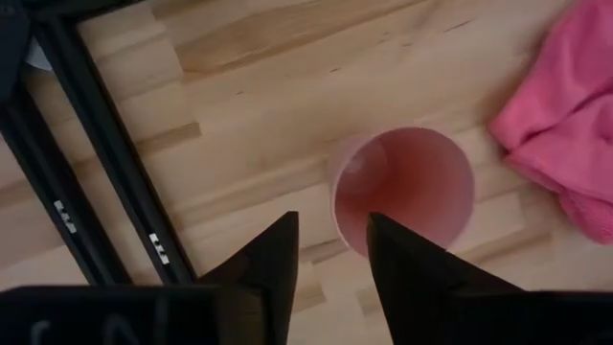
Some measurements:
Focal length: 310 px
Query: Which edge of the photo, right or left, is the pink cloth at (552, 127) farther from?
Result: left
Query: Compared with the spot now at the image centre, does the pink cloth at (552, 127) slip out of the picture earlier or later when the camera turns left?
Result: earlier
